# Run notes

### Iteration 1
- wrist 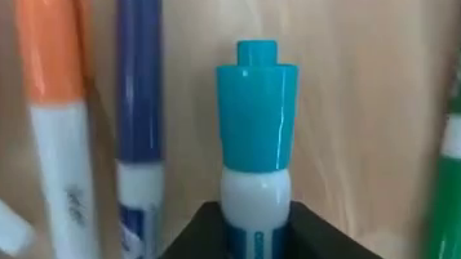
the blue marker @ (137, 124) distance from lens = 10cm
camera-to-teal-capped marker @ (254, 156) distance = 9cm

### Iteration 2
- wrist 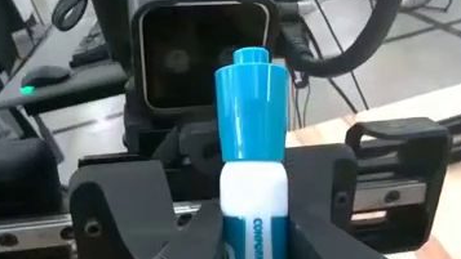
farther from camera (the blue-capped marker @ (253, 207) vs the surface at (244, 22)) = the surface at (244, 22)

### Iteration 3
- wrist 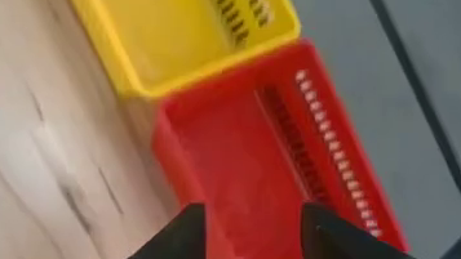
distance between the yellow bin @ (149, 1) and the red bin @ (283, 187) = 15cm
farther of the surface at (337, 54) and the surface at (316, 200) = the surface at (337, 54)
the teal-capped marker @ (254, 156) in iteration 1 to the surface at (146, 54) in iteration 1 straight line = 3cm
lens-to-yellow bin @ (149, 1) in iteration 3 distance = 27cm
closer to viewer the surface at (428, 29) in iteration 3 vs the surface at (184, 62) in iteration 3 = the surface at (184, 62) in iteration 3
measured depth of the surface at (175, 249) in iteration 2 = 8cm
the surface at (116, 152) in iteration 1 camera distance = 11cm
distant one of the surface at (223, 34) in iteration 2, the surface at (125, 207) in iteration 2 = the surface at (223, 34) in iteration 2
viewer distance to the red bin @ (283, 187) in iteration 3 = 29cm
